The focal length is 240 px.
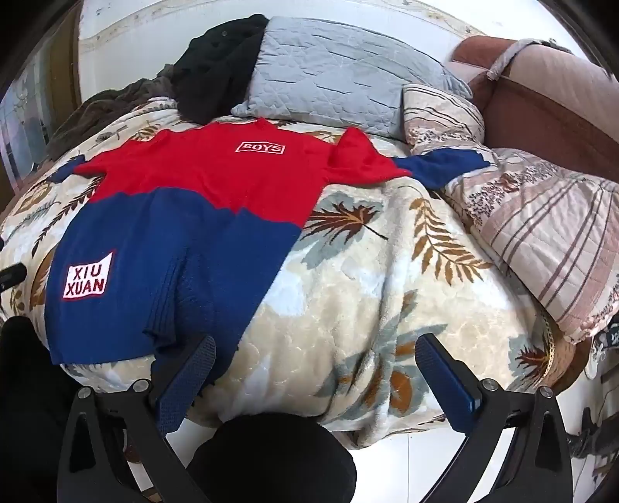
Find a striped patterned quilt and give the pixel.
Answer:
(541,224)

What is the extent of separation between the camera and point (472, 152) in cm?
36.6

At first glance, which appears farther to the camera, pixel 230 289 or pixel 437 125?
pixel 437 125

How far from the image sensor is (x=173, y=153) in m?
0.342

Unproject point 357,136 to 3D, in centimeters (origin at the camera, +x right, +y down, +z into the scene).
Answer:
(7.6, -22.1, 36.6)

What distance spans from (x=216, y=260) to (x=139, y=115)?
742mm

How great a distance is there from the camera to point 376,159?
0.365 meters

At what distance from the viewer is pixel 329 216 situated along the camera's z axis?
0.283 m

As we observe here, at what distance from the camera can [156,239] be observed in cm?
18.3

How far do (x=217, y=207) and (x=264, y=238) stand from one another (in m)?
0.078

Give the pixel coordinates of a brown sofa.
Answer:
[549, 100]

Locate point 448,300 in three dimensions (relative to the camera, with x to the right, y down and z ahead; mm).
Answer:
(141, 38, 220)

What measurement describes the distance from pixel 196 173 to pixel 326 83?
418 mm

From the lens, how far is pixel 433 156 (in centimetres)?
38.2

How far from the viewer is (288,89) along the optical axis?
18.60 inches

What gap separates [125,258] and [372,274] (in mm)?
251

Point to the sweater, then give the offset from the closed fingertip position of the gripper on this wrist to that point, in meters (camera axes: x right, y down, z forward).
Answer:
(185, 216), offset (-0.129, -0.085, 0.080)

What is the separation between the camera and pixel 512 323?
0.204 m

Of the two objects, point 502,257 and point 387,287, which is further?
point 502,257

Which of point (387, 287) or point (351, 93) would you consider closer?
point (387, 287)
